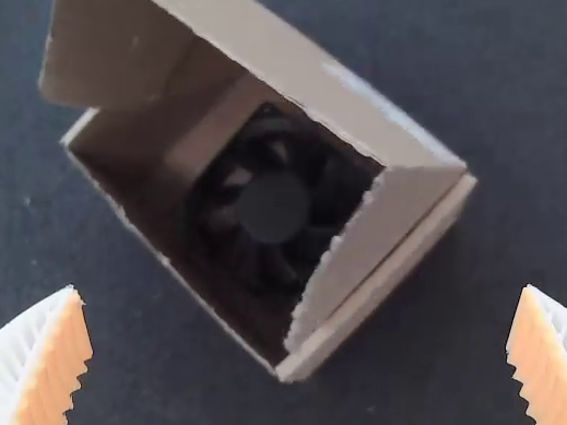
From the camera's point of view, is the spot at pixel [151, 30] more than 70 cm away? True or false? false
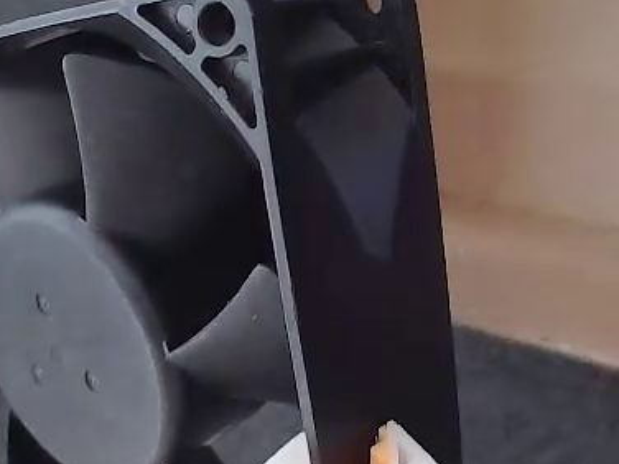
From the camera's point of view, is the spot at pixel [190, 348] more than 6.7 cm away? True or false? true
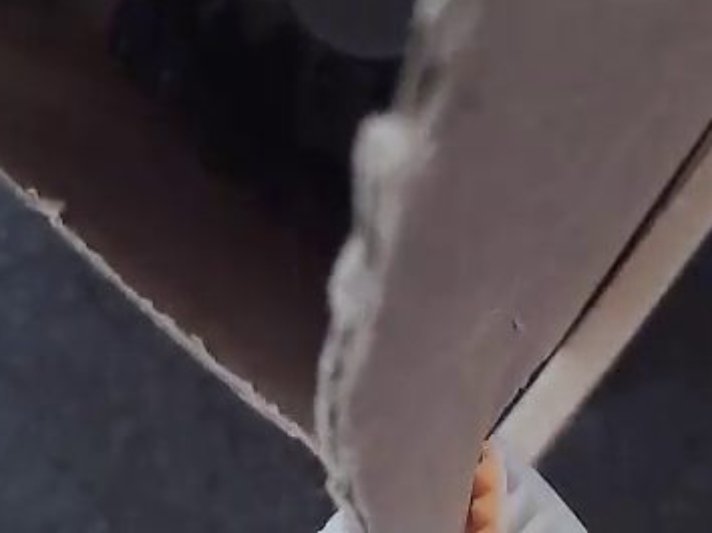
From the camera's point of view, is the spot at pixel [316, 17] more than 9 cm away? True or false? true
